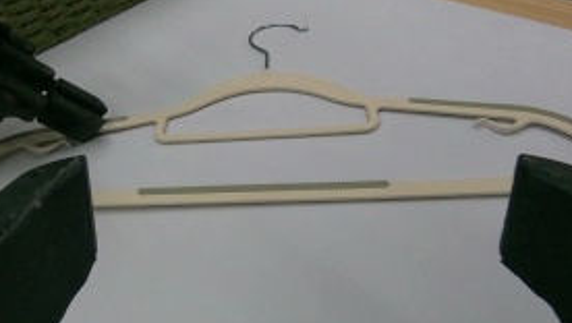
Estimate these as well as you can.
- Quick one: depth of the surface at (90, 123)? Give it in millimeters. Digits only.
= 299
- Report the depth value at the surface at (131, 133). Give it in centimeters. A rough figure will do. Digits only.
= 31
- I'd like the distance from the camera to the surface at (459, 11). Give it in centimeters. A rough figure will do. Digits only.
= 40
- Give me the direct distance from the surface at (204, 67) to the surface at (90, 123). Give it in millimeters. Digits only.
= 108
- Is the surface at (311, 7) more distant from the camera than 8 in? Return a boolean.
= True
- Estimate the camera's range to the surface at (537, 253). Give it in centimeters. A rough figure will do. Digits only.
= 9
